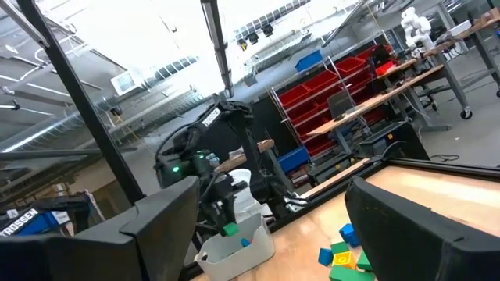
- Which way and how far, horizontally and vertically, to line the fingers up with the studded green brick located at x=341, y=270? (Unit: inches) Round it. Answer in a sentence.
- Jog 5 inches right and 12 inches down.
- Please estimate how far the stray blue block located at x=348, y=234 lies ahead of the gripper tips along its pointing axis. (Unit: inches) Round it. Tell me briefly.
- 12 inches along the approach axis.
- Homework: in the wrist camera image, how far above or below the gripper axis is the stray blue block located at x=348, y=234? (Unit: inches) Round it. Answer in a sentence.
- Nudge it 11 inches down.
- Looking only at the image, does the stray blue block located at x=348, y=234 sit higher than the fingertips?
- No.
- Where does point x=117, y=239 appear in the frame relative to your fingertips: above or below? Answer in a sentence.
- Point x=117, y=239 appears below the fingertips in the frame.
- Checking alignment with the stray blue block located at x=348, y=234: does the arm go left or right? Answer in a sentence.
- I'm going with right.
